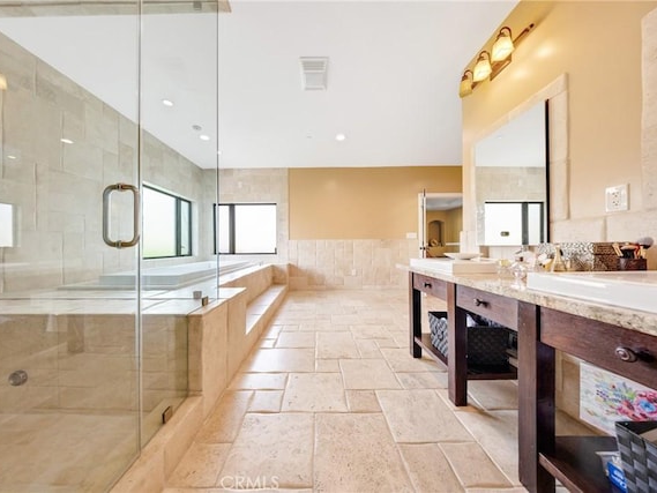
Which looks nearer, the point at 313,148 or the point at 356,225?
the point at 313,148

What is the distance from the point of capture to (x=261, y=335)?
2522 mm

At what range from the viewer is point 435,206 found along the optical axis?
6.13 meters

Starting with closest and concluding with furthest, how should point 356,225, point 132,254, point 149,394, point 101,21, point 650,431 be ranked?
point 650,431
point 149,394
point 132,254
point 101,21
point 356,225

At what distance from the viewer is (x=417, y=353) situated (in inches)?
82.4

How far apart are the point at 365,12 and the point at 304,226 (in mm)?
3685

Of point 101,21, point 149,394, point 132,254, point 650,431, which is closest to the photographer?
point 650,431

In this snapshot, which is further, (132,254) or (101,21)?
(101,21)

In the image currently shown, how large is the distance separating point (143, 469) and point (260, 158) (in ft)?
15.2

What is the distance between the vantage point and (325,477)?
101 centimetres

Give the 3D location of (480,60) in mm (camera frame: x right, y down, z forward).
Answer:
(1161, -1428, 2029)

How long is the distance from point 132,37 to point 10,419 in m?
2.24

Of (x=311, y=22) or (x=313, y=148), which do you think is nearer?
(x=311, y=22)

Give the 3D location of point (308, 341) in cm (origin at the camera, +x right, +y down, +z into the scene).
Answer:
(-20, 90, 241)

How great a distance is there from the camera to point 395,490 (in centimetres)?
97

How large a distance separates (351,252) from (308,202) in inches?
52.8

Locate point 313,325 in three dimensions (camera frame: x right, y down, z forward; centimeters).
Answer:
(-19, 90, 292)

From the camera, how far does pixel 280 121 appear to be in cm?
345

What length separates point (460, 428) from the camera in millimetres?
1294

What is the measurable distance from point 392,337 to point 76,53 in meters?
3.53

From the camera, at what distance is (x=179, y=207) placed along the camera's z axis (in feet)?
7.39

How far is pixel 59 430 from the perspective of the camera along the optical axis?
3.53 ft

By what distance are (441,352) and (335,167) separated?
4215 millimetres
